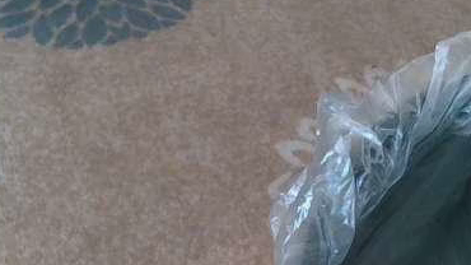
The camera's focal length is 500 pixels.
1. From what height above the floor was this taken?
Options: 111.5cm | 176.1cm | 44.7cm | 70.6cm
44.7cm
